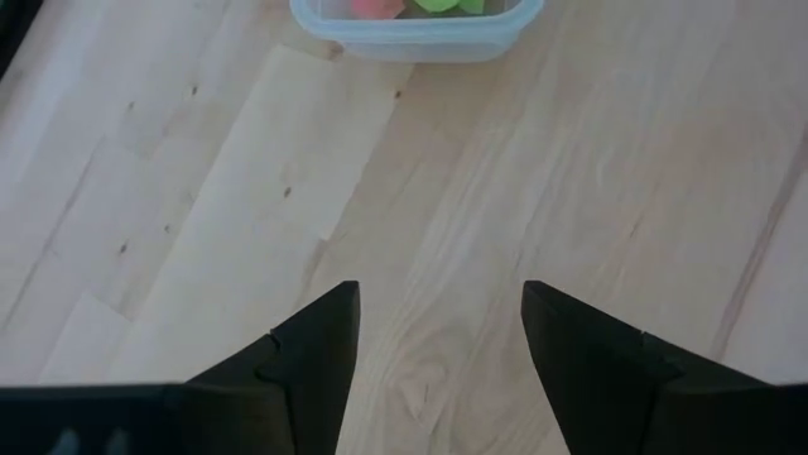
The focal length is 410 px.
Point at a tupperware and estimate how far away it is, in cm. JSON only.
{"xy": [417, 30], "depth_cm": 18.2}
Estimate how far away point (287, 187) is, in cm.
23.8
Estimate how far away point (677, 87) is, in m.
0.199
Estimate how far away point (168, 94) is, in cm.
26.9
